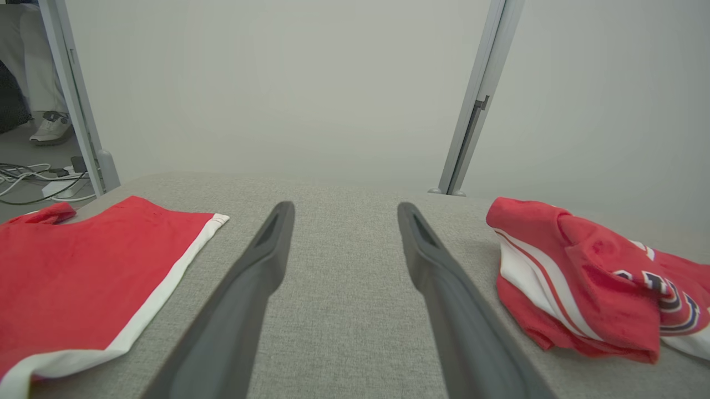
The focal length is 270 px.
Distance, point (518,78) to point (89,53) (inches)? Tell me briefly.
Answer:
The 3D distance between point (518,78) and point (89,53) comes to 40.4 inches.
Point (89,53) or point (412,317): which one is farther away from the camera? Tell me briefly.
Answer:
In this photo, of point (89,53) and point (412,317), the more distant one is point (89,53).
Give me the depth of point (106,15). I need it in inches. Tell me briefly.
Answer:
Point (106,15) sits 23.1 inches from the camera.
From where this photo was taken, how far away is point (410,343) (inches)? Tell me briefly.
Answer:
The camera sees point (410,343) at a depth of 8.2 inches.
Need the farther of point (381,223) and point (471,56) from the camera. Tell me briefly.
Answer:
Between point (381,223) and point (471,56), the more distant from the lens is point (471,56).
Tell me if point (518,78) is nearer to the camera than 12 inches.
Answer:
No
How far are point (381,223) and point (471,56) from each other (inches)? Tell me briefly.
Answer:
Point (471,56) lies at a distance from point (381,223) of about 19.3 inches.
